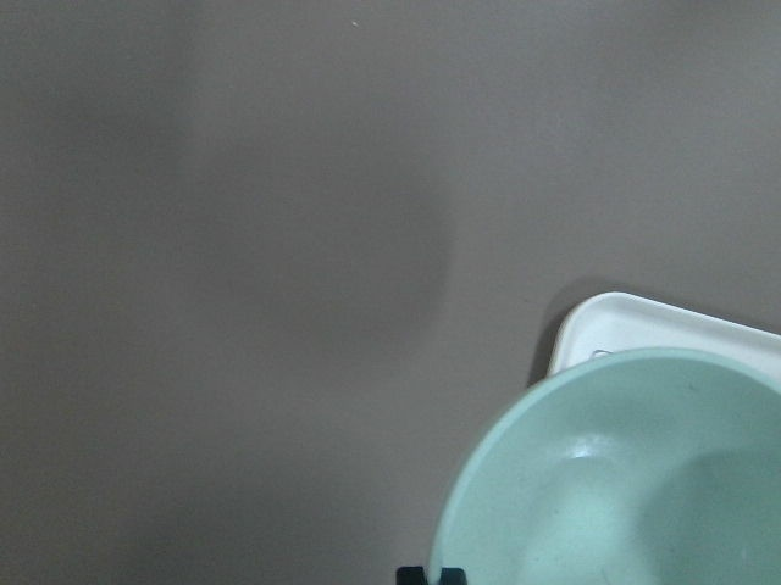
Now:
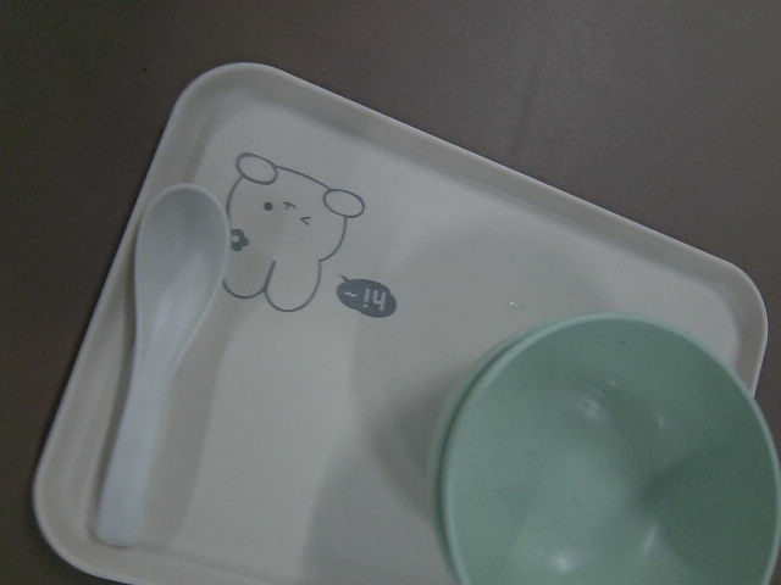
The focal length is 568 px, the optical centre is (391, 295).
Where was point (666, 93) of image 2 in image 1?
out of view
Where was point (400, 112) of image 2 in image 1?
[660, 290]
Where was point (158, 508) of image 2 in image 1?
out of view
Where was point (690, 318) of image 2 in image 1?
out of view
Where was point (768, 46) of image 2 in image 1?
out of view
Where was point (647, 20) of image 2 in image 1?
out of view
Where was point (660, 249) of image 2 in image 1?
out of view
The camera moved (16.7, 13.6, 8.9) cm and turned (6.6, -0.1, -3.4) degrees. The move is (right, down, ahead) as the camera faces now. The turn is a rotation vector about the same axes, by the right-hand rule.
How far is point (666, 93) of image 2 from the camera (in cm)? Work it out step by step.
In image 1: out of view, so can't triangulate
Estimated depth ≈ 30.3 cm
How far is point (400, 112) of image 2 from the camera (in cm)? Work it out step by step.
In image 1: (660, 290)
Lens distortion: small
Without the rotation = (660, 290) rotated by (-6.6, 0.1, 3.4) degrees = (661, 372)
Shift in x = 661 - 400 = 261 px
Pixels from centre = 661 - 391 = 270 px
Depth = (focal length * move right - pixels from centre * move ahead) / shift = (568 * 16.7 - 270 * 8.9) / 261 = (9485.6 - 2403) / 261 = 7082.6 / 261 = 27.1 cm
